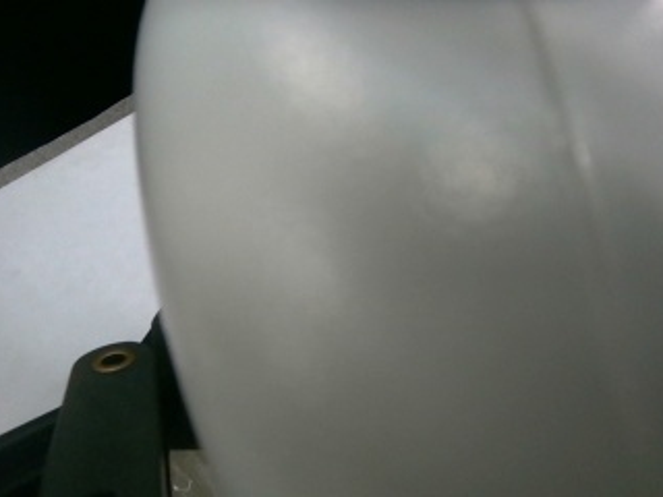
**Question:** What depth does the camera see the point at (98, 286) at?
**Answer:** Around 304 mm

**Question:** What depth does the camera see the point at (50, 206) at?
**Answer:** Around 348 mm

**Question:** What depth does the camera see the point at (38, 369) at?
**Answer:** Around 266 mm

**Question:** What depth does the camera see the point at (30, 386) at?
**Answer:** Around 260 mm

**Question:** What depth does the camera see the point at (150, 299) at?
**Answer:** Around 299 mm

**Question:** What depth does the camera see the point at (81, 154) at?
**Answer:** Around 387 mm

